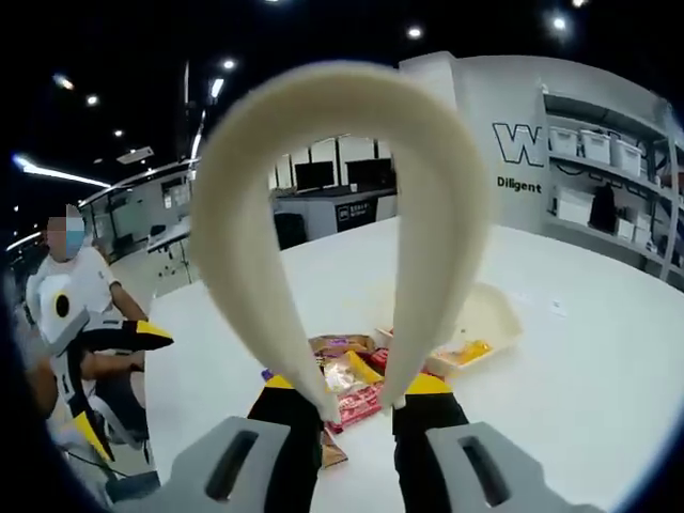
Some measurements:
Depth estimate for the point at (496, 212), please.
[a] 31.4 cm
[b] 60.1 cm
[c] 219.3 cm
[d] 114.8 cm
c
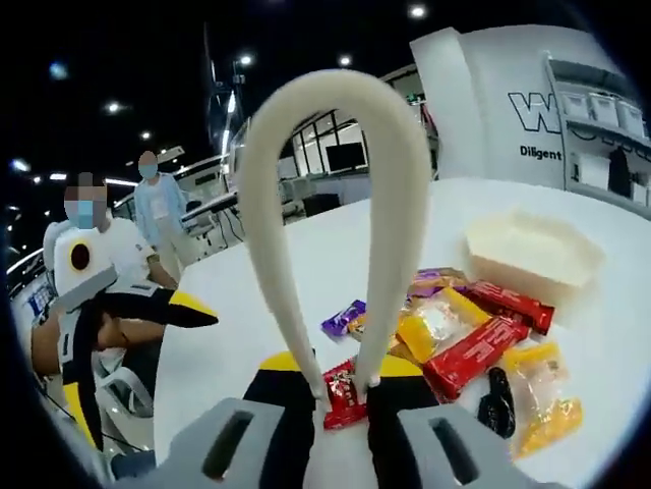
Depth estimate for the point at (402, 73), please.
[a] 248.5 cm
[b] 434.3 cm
a
